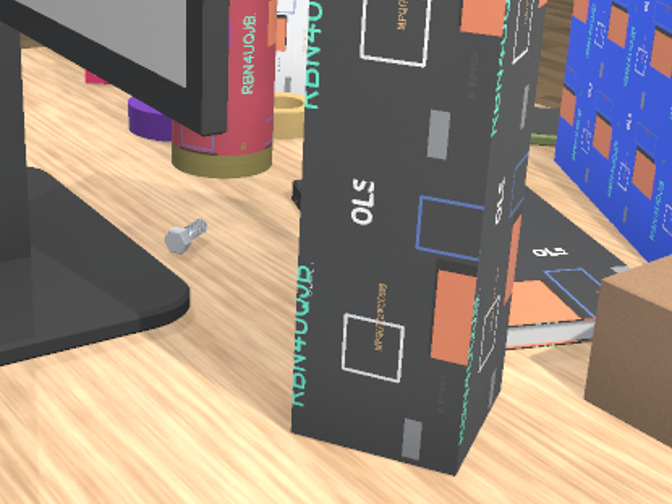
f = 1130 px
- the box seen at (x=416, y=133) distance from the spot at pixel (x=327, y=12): 0.050m
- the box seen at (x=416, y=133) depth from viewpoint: 0.374m
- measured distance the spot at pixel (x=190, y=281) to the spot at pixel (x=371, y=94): 0.214m
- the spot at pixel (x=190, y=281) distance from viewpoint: 0.560m
